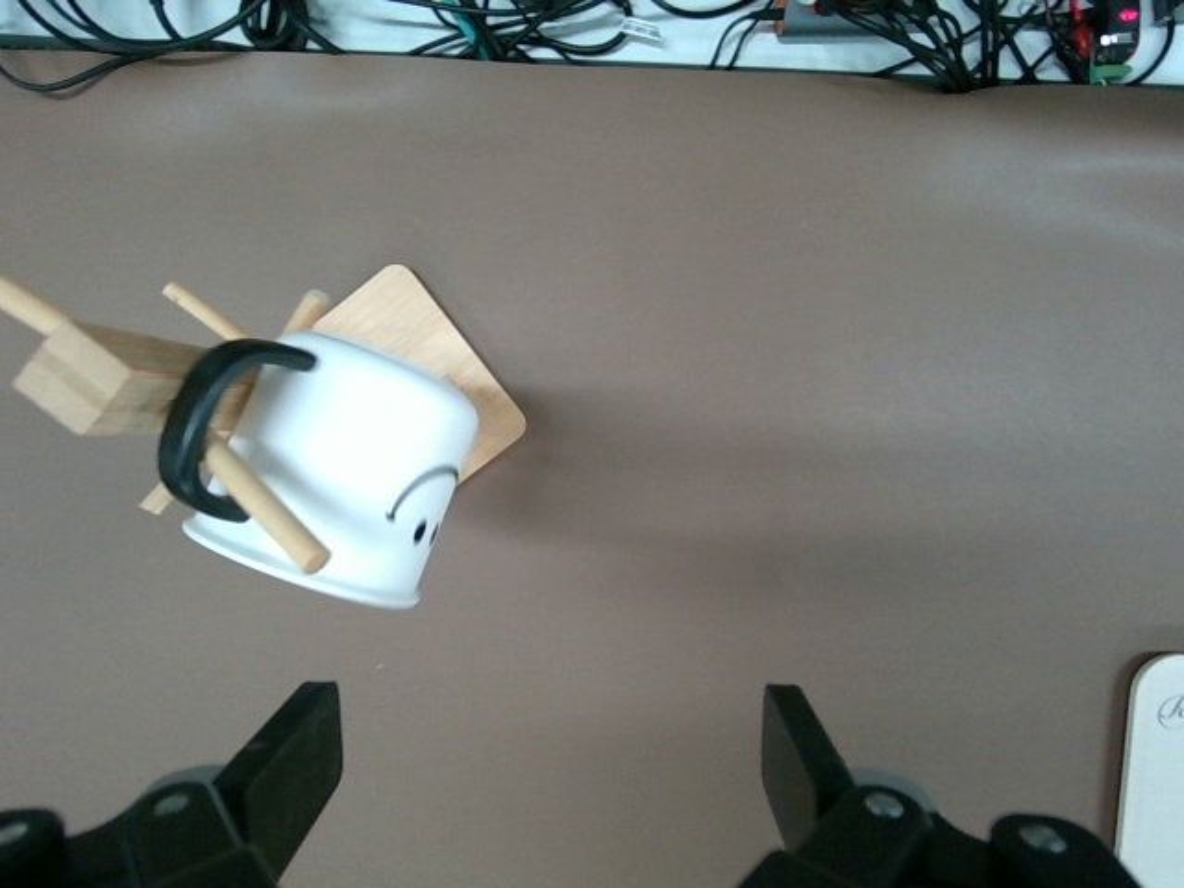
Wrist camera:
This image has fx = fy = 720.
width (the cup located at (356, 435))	107mm
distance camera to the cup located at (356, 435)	265mm
